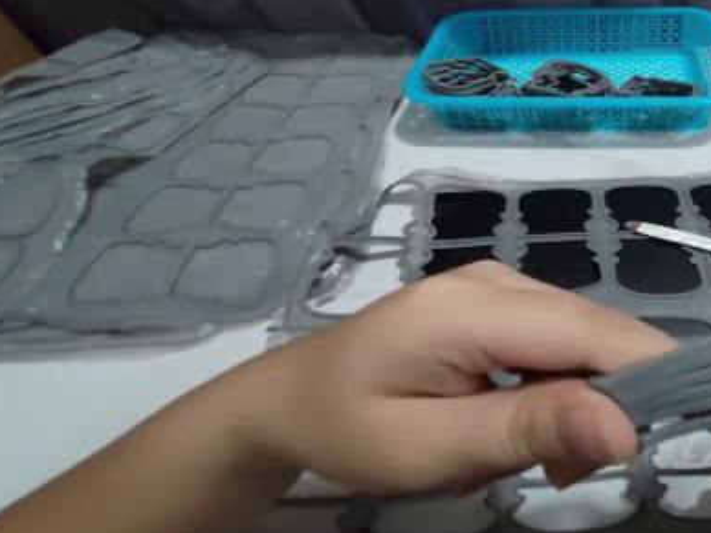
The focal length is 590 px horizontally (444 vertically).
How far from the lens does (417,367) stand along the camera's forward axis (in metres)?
0.14

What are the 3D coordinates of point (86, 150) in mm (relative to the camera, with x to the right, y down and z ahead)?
(-204, -126, 543)

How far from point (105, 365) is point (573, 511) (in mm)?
276

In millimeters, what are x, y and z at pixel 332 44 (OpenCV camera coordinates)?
(-37, -305, 618)

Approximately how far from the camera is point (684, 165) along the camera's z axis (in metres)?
0.40

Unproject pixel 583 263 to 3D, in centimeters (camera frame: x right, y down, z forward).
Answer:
(13.9, 0.5, 37.1)

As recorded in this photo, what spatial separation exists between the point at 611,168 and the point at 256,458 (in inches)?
13.76

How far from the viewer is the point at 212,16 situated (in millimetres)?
625

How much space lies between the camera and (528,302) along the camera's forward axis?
13.0cm

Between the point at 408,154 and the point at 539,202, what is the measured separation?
0.13 metres

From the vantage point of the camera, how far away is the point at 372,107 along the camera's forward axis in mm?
520

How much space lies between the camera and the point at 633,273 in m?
0.35

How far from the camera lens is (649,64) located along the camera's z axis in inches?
19.63

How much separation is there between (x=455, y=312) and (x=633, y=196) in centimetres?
32.0

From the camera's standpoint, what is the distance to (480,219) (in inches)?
16.75

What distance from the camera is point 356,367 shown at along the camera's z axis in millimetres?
153
